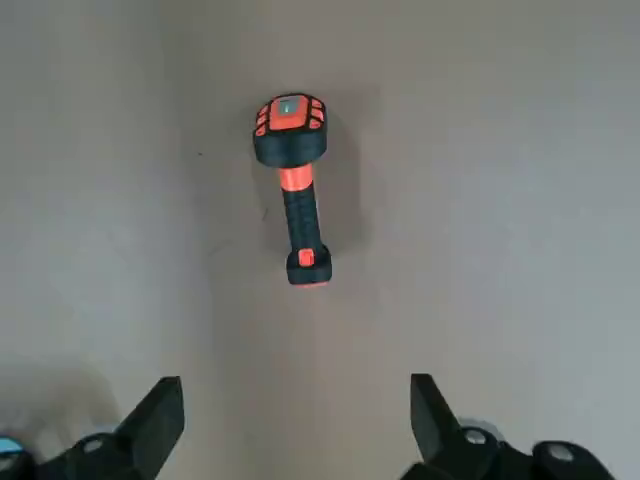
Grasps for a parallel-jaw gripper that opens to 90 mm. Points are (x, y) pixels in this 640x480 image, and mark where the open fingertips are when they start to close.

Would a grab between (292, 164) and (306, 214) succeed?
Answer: No

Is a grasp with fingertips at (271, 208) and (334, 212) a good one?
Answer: Yes

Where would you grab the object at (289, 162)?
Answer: [[273, 192], [325, 187]]

